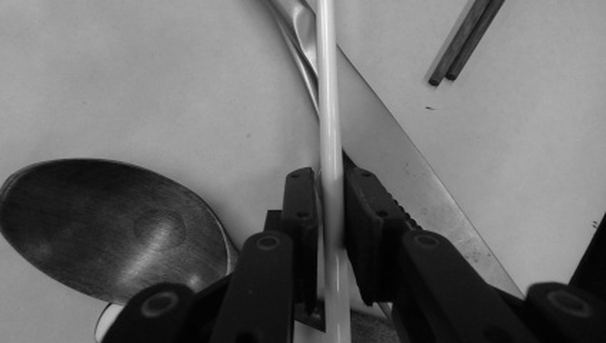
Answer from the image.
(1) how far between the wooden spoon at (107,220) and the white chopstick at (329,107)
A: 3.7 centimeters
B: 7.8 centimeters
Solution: B
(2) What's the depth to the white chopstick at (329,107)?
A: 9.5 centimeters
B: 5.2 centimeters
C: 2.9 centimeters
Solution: A
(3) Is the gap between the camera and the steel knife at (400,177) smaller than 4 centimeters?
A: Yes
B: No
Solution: B
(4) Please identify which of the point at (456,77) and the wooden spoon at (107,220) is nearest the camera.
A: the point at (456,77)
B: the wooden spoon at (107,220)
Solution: B
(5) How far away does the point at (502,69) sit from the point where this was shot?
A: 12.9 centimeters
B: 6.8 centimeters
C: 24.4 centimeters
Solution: A
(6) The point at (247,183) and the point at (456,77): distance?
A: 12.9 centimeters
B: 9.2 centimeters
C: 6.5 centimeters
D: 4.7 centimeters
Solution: B
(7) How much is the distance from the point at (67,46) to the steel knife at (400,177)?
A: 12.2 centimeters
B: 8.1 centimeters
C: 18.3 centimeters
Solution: A
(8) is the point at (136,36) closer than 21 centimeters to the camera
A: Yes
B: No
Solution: A
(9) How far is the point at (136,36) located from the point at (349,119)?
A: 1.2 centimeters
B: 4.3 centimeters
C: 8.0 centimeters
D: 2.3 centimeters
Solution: C
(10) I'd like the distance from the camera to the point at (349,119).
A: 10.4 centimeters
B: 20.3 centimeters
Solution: A
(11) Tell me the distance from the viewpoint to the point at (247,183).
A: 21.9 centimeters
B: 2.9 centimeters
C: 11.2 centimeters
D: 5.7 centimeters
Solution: C
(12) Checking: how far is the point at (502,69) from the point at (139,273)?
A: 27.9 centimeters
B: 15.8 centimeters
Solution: B
